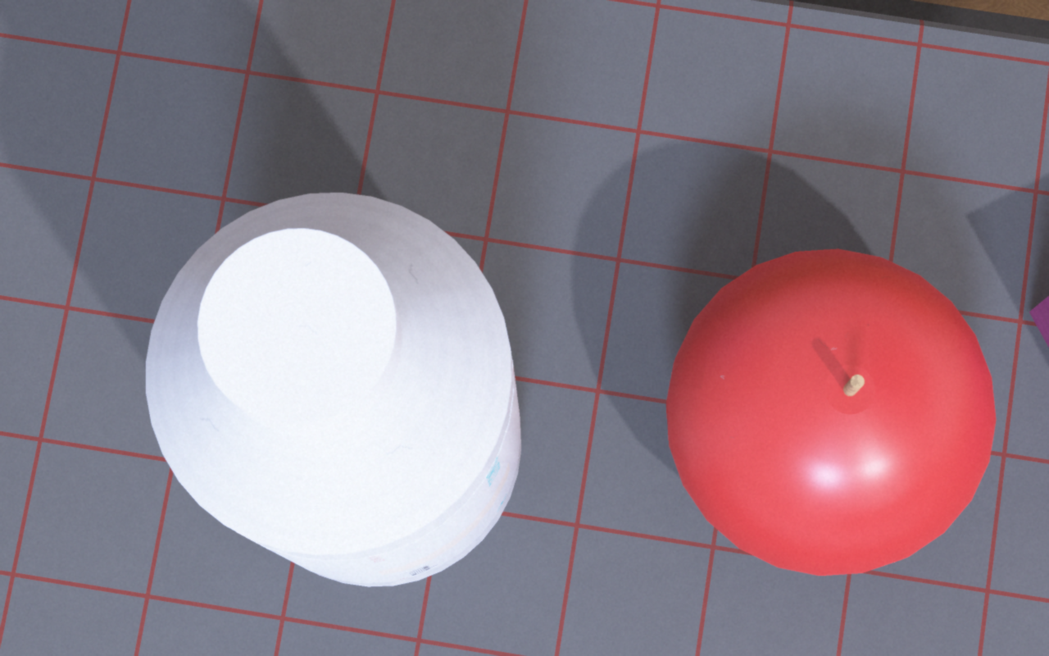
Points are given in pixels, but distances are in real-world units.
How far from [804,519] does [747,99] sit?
11.2 cm

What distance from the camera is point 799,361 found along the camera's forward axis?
0.40 meters

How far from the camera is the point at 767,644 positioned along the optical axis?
1.458 feet

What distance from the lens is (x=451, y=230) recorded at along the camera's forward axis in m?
0.46

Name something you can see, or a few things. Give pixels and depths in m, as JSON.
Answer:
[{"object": "bottle", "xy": [338, 388], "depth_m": 0.311}]

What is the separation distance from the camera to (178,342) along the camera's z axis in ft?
1.13

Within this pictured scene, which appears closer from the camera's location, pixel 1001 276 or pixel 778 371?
pixel 778 371

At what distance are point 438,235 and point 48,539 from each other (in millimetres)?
143

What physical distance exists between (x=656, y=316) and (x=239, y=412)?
14.9 centimetres

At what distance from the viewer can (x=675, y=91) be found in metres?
0.47

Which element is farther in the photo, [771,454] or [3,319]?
[3,319]

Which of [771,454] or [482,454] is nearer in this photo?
[482,454]

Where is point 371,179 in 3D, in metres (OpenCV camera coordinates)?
(-0.034, -0.033, 0.464)

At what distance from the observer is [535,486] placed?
0.45m

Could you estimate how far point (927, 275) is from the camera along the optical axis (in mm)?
458

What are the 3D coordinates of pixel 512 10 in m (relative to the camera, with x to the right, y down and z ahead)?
(-0.003, -0.072, 0.470)

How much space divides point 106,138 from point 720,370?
6.13 inches

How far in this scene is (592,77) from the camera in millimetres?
467
